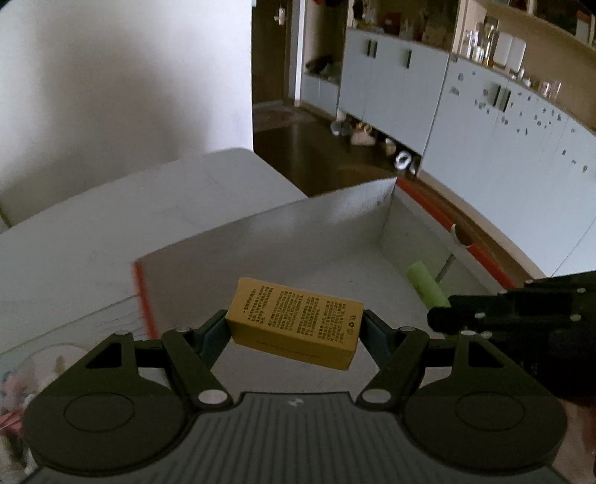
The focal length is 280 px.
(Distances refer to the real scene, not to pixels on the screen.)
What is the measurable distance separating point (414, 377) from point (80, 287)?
378 millimetres

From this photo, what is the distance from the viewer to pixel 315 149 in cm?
211.1

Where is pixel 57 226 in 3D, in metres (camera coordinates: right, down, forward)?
(-0.412, -0.036, 0.349)

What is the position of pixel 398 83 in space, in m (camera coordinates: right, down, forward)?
(0.736, -1.165, 1.632)

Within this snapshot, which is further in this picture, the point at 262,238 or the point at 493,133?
the point at 493,133

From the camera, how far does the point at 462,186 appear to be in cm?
156.1

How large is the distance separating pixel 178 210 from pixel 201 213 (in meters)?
0.038

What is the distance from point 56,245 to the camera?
32.2cm

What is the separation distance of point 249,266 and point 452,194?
1.821 m

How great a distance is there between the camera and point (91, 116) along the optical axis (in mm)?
756

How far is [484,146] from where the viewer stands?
4.262 ft

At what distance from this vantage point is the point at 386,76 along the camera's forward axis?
1.692 m

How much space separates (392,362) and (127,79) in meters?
1.146

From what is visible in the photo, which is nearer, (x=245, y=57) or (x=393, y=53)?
(x=245, y=57)

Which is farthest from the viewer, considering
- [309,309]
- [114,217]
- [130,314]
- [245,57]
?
[245,57]

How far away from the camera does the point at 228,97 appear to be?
41.17 inches

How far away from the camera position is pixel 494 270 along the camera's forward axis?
0.658 ft
